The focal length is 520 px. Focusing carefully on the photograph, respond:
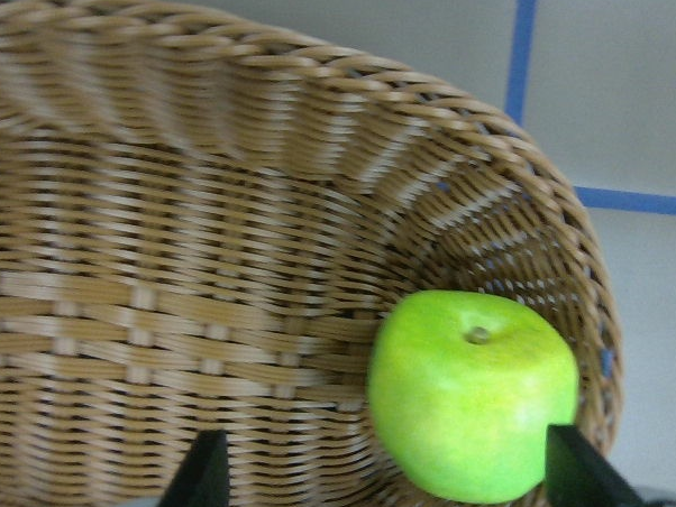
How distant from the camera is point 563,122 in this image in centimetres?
26.1

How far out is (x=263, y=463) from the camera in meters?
0.25

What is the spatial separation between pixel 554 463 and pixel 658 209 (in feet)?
0.64

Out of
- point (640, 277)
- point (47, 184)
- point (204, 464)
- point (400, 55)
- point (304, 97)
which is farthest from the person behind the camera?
point (640, 277)

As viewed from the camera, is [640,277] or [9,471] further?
[640,277]

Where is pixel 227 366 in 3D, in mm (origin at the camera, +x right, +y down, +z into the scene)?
(-51, 52, 240)

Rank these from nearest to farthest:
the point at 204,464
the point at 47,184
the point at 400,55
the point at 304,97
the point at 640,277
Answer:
1. the point at 204,464
2. the point at 304,97
3. the point at 47,184
4. the point at 400,55
5. the point at 640,277

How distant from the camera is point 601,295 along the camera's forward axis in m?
0.21

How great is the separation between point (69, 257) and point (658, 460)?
0.34 meters

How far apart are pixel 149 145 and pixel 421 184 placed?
4.62 inches

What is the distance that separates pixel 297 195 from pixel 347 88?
6.8 centimetres

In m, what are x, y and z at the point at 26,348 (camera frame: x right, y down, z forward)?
(-0.133, 0.041, 0.225)

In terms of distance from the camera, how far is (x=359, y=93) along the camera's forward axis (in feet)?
0.60

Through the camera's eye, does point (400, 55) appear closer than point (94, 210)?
No

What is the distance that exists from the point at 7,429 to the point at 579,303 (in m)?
0.25

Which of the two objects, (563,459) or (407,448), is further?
(407,448)

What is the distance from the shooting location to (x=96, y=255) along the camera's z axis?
0.22 meters

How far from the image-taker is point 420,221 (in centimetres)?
24.7

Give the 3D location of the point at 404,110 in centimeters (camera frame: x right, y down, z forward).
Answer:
(2.4, -5.1, 18.6)

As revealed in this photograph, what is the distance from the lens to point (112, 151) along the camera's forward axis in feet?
0.72

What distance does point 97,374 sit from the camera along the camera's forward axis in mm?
230

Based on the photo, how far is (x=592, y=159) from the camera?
0.875 feet

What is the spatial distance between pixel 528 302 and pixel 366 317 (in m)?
0.07
